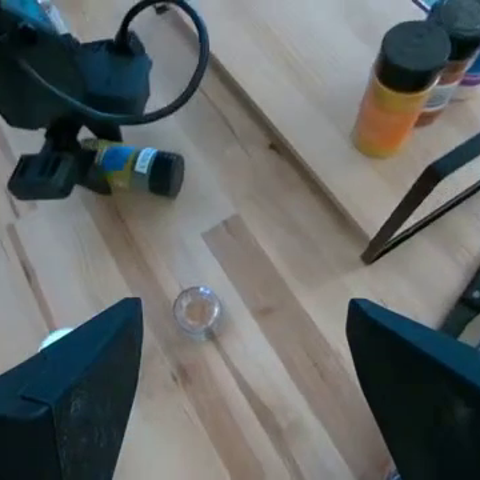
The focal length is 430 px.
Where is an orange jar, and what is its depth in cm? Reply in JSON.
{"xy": [416, 42], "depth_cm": 28.8}
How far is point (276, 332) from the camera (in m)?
0.390
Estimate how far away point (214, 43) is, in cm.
45.4
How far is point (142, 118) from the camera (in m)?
0.339
